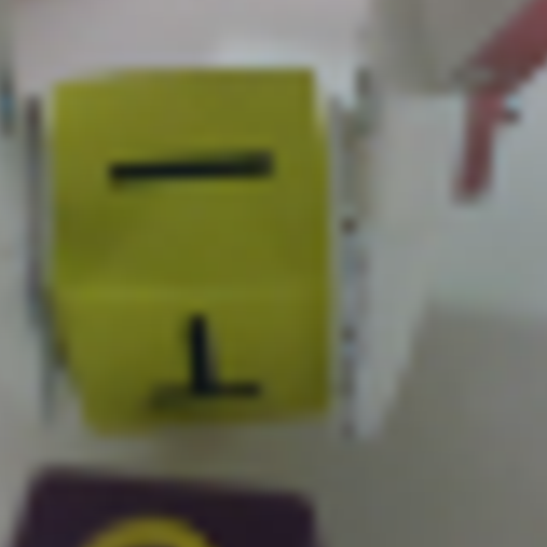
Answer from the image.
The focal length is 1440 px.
lens-to-point at (307, 458) distance (cm)	23
camera depth of the point at (102, 458) (cm)	23
the point at (485, 512) depth value (cm)	23
closer: the point at (499, 485) or the point at (170, 20)	point at (499, 485)
point-to-point distance the point at (307, 458)–the point at (540, 458) (cm)	4
the point at (417, 389) z distance from camera (cm)	24
